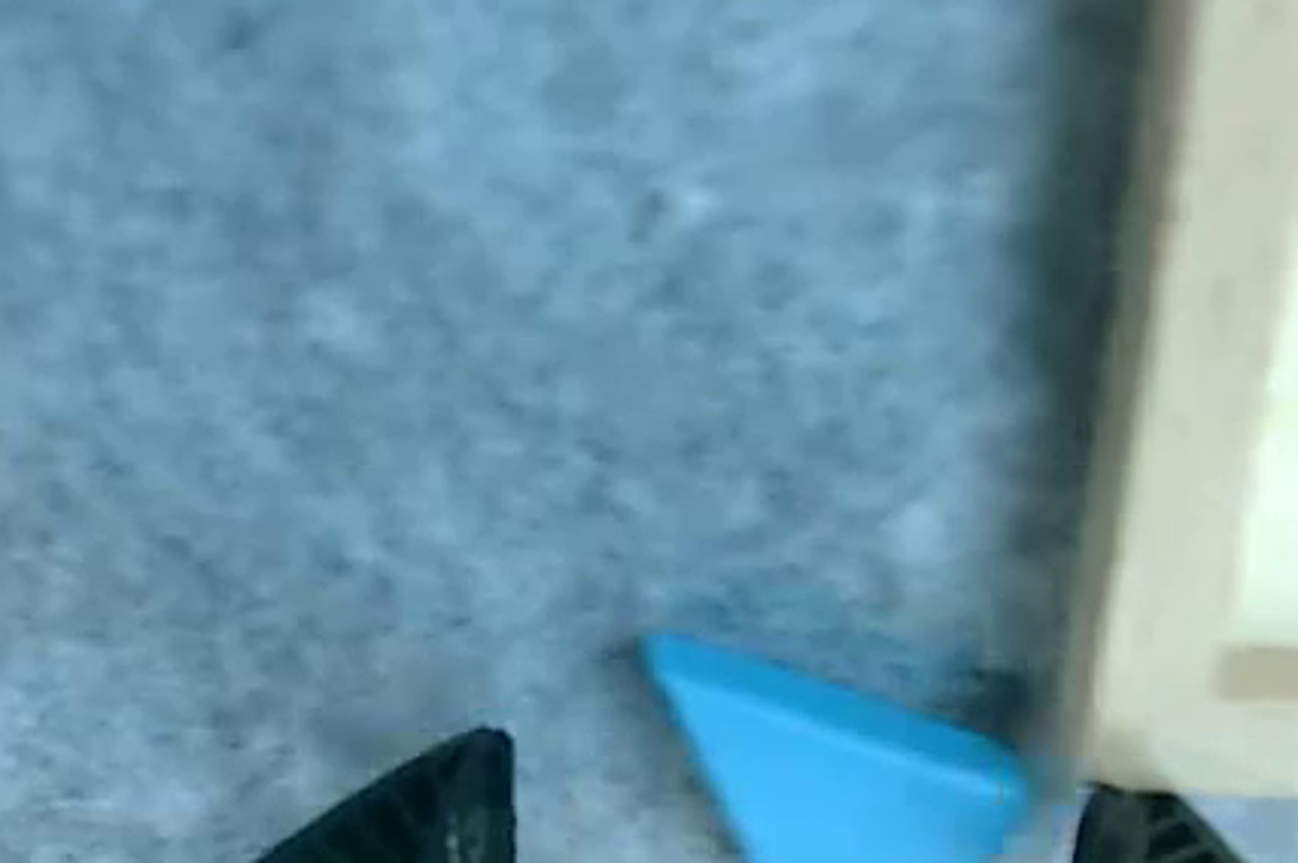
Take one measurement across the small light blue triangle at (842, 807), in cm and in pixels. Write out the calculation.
True size ≈ 2.2 cm
Endpoints: (748, 859), (976, 736)
Size in pixels = sqrt((976 - 748)^2 + (859 - 736)^2) = 259 px
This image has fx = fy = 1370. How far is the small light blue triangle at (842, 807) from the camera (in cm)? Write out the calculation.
Depth = focal length * true size / size in pixels = 1370 * 2.2 / 259 = 11.6 cm
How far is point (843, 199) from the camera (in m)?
0.100
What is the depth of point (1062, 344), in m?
0.104
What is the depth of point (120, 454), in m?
0.109
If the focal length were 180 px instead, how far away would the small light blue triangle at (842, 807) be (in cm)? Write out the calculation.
Depth = focal length * true size / size in pixels = 180 * 2.2 / 259 = 1.5 cm
